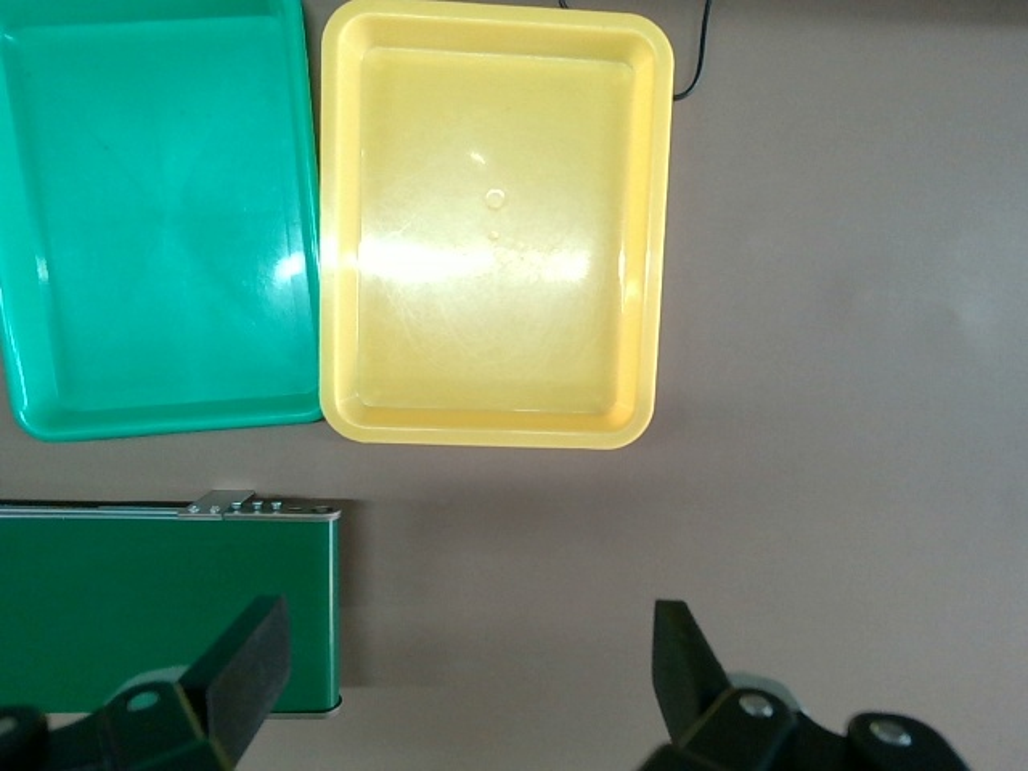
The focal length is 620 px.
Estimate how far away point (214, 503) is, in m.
0.475
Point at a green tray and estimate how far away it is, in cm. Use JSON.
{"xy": [153, 208], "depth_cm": 49.0}
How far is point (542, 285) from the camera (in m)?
0.511
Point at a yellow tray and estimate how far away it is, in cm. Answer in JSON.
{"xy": [490, 224], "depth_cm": 50.3}
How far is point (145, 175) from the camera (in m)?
0.486
